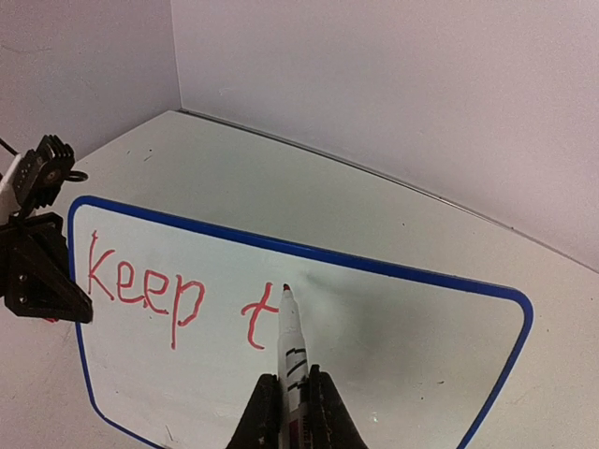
At what distance from the camera does the surface at (80, 65) appear, in cm? Tell me briefly.
=> 51.0 cm, roughly.
Which one's nearer, the surface at (185, 231) or the surface at (408, 159)? Answer in a sentence.
=> The surface at (185, 231) is nearer the lens.
Between the surface at (563, 320) and the surface at (378, 169), which is nearer the lens? Answer in a sentence.
=> That would be the surface at (563, 320).
How far off is the surface at (185, 231) from the surface at (378, 169), in cm? Tell me briefly.
=> Around 50.5 cm, point to point.
What's the z-distance of the surface at (77, 151) from the camera, in cm? Tell me briefly.
=> 59.8 cm from the camera.
How far is the surface at (77, 151) located from the surface at (80, 65), in cm? Tell me briefly.
=> Approximately 19.1 cm.
What distance is the surface at (490, 232) from the camera at, in cm? Answer in a sentence.
=> The depth is 47.0 cm.
